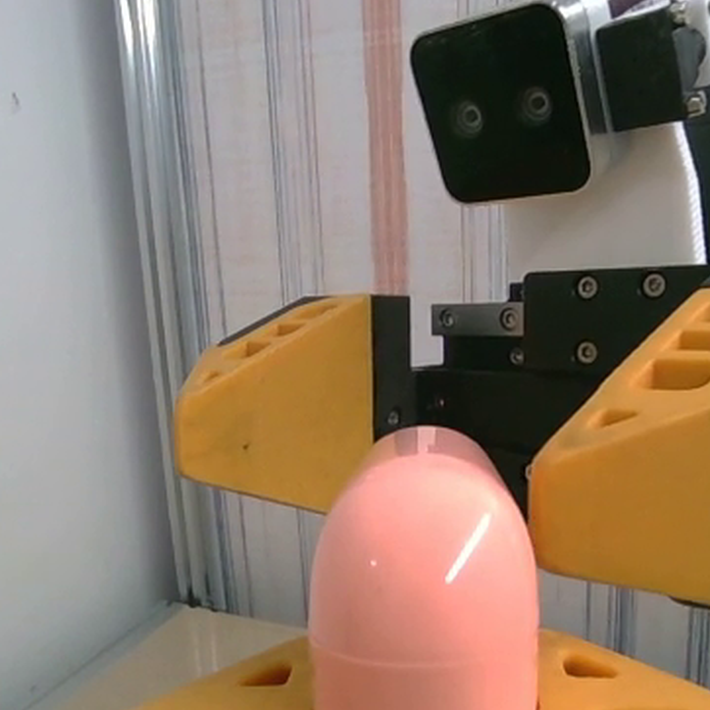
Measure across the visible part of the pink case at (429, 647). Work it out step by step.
Real size ≈ 1.9 cm
Edges: (312, 647), (536, 647)
Size in the image = 536 − 312 = 224 px
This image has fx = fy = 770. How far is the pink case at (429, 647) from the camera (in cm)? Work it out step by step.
Depth = focal length × real size / size in the image = 770 × 1.9 / 224 = 6.5 cm
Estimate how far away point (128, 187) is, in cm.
84.0
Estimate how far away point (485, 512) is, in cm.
6.7
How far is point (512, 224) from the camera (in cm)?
19.6
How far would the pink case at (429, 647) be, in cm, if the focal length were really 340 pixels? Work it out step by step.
Depth = focal length × real size / size in the image = 340 × 1.9 / 224 = 2.9 cm
